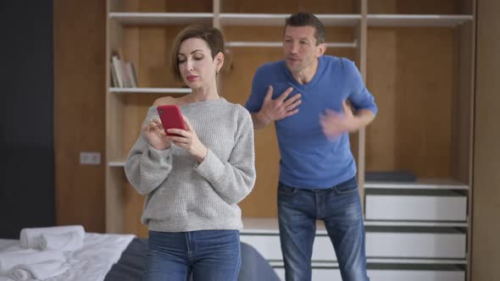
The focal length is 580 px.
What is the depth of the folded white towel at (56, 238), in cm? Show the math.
Edges: (19, 237), (84, 237)
True span ≈ 26.3 cm
Span in pixels = 84 − 19 = 65 px
Distance = focal length × true span ÷ span in pixels = 580 × 26.3 ÷ 65 = 234.7 cm
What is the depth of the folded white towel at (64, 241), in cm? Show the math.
Edges: (40, 244), (84, 239)
True span ≈ 17.9 cm
Span in pixels = √((84 − 40)² + (244 − 239)²) = 44 px
Distance = focal length × true span ÷ span in pixels = 580 × 17.9 ÷ 44 = 236.0 cm
